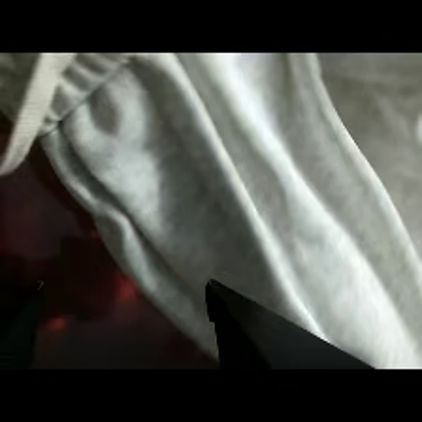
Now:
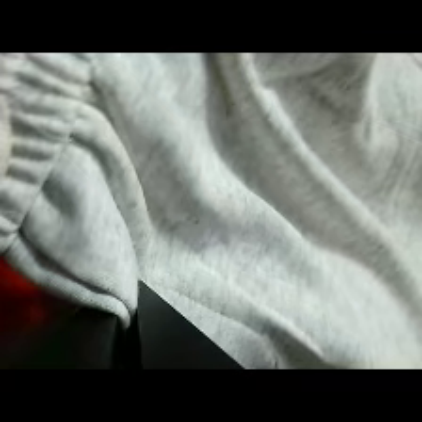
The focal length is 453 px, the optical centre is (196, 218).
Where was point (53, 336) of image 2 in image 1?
on the gripper
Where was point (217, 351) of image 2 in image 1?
on the gripper
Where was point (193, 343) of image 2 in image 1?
on the gripper
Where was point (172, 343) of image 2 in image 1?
on the gripper
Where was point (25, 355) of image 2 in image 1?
on the gripper
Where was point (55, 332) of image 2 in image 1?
on the gripper
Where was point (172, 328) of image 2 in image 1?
on the gripper
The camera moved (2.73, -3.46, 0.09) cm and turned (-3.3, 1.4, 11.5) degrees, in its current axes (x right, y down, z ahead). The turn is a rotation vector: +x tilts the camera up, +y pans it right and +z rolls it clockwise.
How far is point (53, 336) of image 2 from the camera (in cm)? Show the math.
Same point in image 1: it moves with the camera, so can't triangulate
Depth by eye ≈ 11.4 cm
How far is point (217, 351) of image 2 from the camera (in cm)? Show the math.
Same point in image 1: it moves with the camera, so can't triangulate
Depth by eye ≈ 10.8 cm
